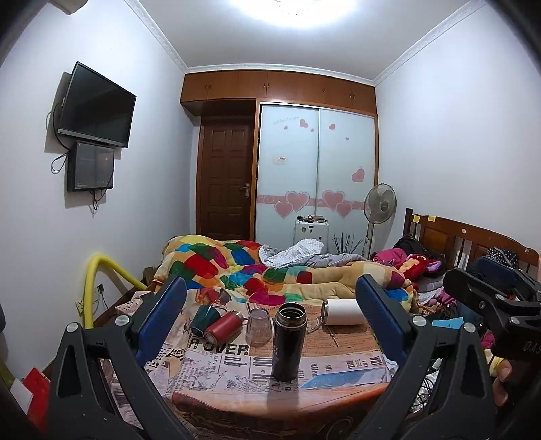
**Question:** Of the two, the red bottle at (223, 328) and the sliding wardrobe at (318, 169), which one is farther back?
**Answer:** the sliding wardrobe

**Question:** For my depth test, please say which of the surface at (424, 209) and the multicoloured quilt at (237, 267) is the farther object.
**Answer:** the surface at (424, 209)

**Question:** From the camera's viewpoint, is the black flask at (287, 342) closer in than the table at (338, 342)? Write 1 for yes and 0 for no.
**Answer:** 1

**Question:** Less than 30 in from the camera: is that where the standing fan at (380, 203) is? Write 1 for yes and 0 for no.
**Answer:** 0

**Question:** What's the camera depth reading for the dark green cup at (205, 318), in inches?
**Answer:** 20.2 in

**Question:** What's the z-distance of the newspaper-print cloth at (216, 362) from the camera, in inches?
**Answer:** 16.4 in

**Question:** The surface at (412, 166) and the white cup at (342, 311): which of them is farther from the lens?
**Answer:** the surface at (412, 166)

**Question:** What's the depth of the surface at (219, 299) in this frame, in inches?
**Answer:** 29.7 in

